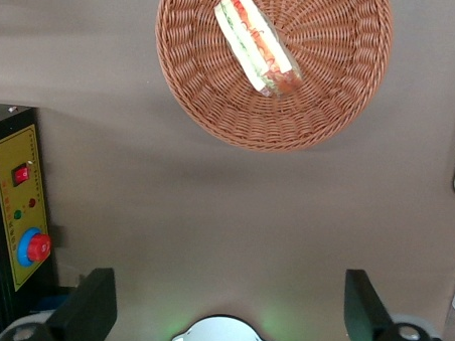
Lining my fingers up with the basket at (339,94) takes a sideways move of 12 cm to the right.
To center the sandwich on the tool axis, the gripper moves 1 cm to the right and 12 cm up.
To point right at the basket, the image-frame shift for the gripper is up.
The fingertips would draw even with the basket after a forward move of 38 cm.
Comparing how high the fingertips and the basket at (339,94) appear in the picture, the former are lower.
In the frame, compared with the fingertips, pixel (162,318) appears lower.
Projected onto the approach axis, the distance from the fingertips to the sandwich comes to 30 cm.
